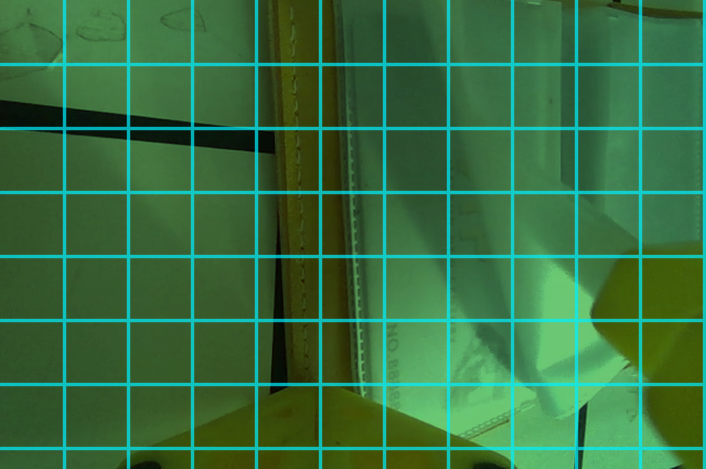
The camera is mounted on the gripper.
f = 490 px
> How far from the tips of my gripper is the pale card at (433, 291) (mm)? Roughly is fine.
Approximately 34mm.
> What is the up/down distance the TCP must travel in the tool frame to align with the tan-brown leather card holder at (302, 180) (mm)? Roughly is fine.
42mm up.
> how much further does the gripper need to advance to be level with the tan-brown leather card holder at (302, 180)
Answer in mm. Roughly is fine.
Approximately 13mm.
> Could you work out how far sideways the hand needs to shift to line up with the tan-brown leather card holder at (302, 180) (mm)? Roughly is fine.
2mm to the left.
